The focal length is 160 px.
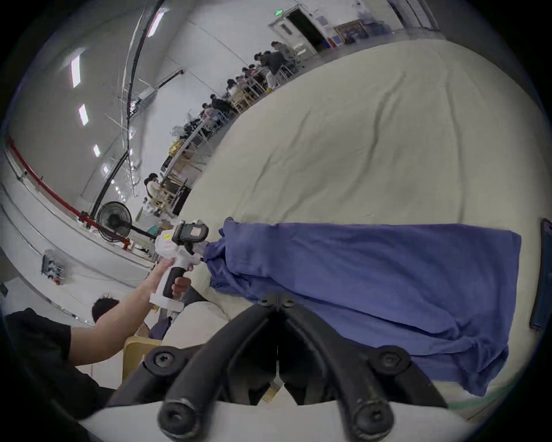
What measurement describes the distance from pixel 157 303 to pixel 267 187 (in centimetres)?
39.4

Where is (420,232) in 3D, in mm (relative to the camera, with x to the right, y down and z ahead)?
(179, 14, 150)

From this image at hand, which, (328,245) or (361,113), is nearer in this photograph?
(328,245)

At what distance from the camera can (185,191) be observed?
70.89 inches

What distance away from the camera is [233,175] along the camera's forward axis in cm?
63.3

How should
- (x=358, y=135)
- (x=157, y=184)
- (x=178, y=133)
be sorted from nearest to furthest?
(x=358, y=135)
(x=178, y=133)
(x=157, y=184)

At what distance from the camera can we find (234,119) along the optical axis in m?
4.88

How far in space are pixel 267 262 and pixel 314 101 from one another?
23.62 inches

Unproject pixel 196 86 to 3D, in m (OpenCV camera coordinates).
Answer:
(-4.088, -6.896, 5.809)

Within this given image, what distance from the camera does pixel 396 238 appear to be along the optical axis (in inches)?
6.74

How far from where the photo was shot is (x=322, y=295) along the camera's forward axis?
203 millimetres

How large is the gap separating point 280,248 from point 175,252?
24.0 centimetres

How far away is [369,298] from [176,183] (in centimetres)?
429.5

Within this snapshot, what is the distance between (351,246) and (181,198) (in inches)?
80.45

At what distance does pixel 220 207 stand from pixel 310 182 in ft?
1.21

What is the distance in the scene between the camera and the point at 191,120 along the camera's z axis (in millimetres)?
1194

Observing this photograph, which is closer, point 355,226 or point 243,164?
point 355,226

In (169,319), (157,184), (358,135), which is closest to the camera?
(358,135)

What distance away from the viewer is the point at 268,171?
0.46 metres

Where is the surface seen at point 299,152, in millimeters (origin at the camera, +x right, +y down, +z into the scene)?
(62, -180, 401)

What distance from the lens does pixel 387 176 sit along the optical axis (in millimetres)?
216

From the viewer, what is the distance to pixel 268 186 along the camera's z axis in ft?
1.38

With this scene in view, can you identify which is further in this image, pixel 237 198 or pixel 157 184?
pixel 157 184
